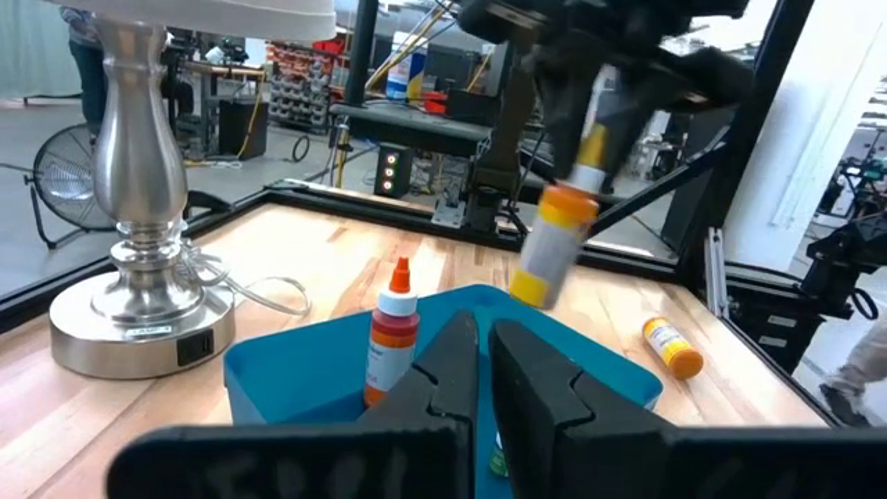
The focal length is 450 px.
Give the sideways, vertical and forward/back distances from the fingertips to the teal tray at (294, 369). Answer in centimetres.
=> I'd say 12.3 centimeters to the left, 13.6 centimeters down and 18.3 centimeters forward.
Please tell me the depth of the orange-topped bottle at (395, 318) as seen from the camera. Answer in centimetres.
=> It's about 32.4 centimeters away.
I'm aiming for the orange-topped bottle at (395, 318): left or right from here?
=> Left, that's it.
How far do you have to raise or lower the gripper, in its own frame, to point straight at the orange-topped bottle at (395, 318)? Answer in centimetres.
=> The up/down offset of the orange-topped bottle at (395, 318) from the tool axis, in the gripper frame, is 9.9 centimeters down.
